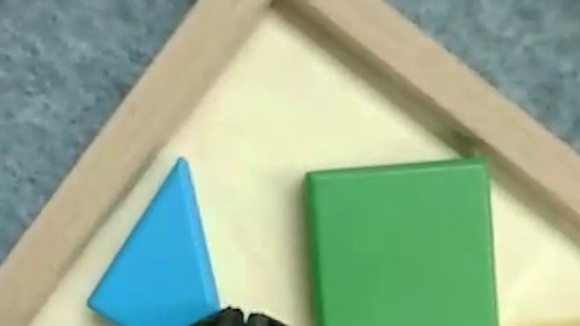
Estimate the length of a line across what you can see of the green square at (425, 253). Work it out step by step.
True span ~ 3.5 cm
Endpoints: (312, 263), (491, 248)
Span in the image = sqrt((491 - 312)**2 + (263 - 248)**2) = 180 px
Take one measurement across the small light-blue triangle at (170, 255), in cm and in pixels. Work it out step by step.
True span ~ 2.0 cm
Endpoints: (133, 231), (216, 285)
Span in the image = sqrt((216 - 133)**2 + (285 - 231)**2) = 99 px
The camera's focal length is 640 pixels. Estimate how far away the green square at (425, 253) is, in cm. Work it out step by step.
Depth = focal length * true span / span in the image = 640 * 3.5 / 180 = 12.4 cm
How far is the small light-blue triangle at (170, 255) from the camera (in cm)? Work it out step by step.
Depth = focal length * true span / span in the image = 640 * 2.0 / 99 = 12.9 cm
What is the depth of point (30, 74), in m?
0.132
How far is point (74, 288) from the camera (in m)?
0.130
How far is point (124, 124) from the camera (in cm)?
12.3
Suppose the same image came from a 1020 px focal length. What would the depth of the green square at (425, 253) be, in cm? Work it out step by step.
Depth = focal length * true span / span in the image = 1020 * 3.5 / 180 = 19.8 cm
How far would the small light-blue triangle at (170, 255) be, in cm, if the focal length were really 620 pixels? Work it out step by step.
Depth = focal length * true span / span in the image = 620 * 2.0 / 99 = 12.5 cm
